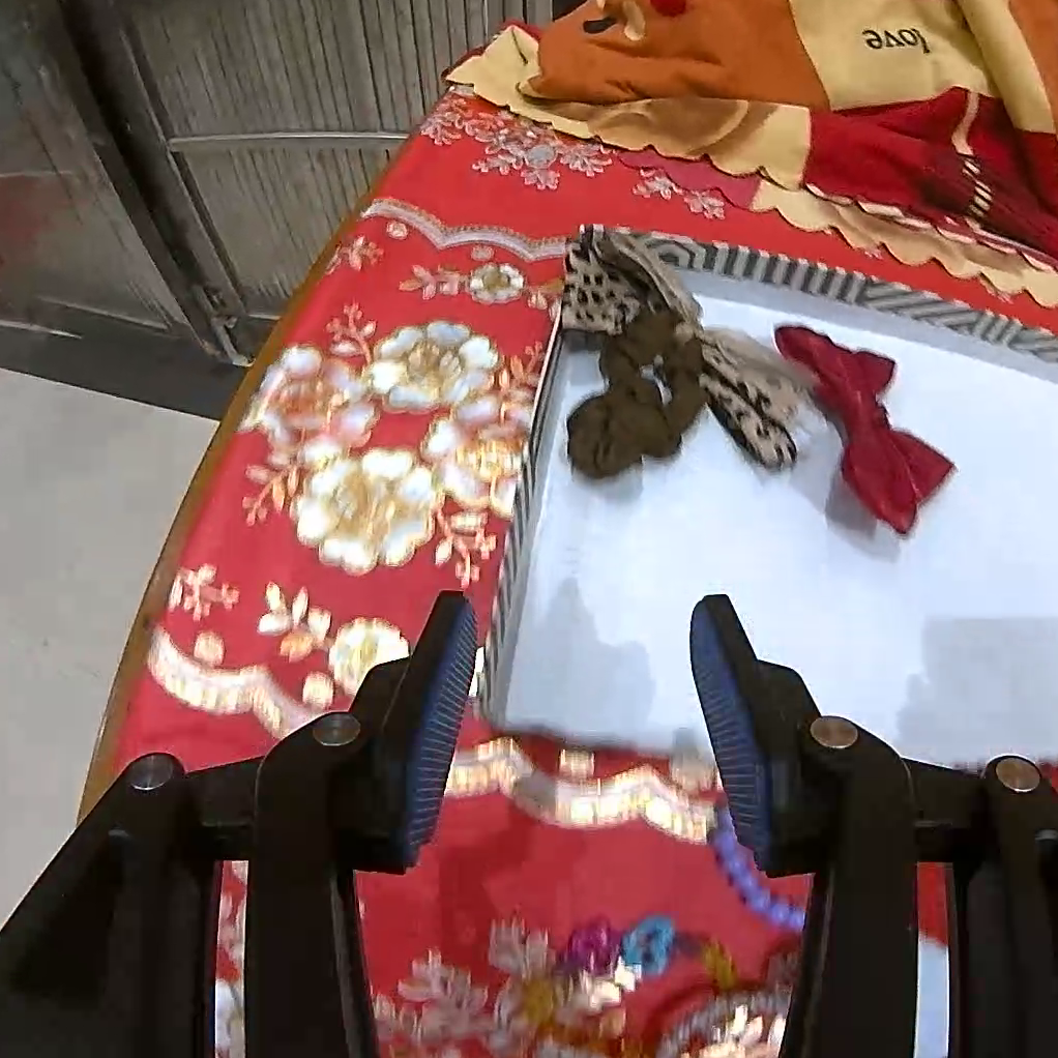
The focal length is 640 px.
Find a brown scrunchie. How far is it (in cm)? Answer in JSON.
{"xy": [625, 427], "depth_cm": 25.3}
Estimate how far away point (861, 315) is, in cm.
30.9
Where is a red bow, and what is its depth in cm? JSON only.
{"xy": [889, 469], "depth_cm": 24.7}
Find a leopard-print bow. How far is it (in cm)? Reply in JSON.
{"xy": [614, 277], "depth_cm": 29.0}
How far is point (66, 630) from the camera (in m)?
1.010
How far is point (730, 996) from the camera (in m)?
0.170
